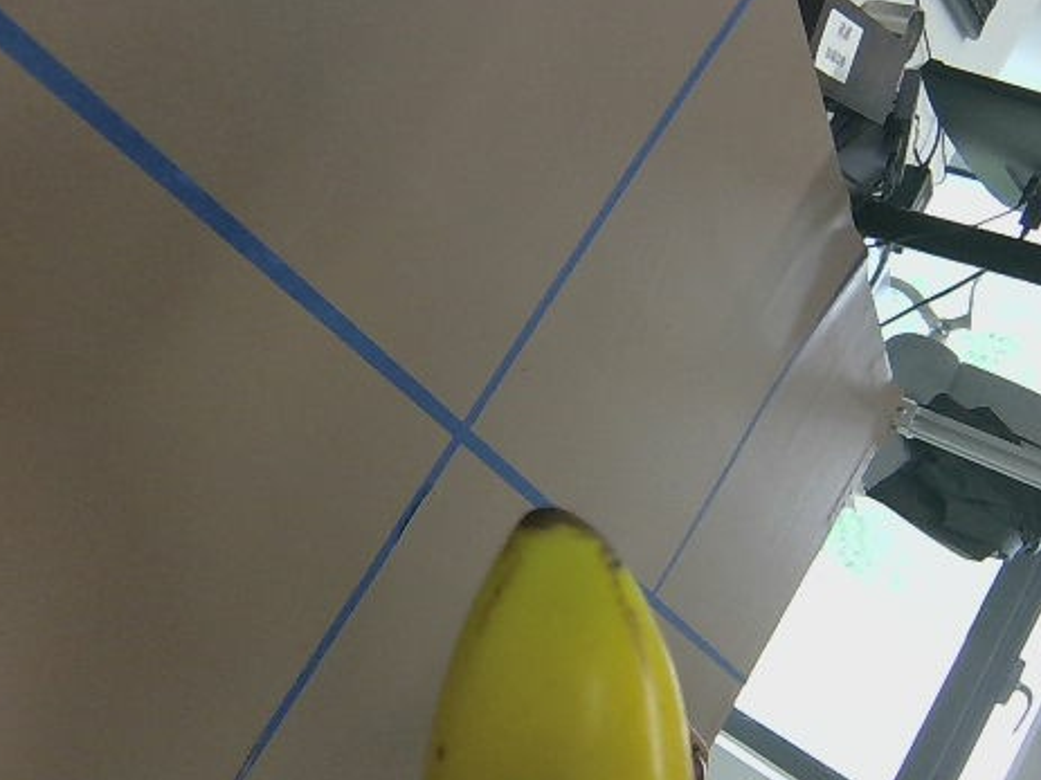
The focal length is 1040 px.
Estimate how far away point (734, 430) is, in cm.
95.1
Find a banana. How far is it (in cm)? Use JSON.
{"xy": [560, 754], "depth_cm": 11.8}
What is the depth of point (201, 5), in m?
0.404
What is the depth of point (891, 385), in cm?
126.2
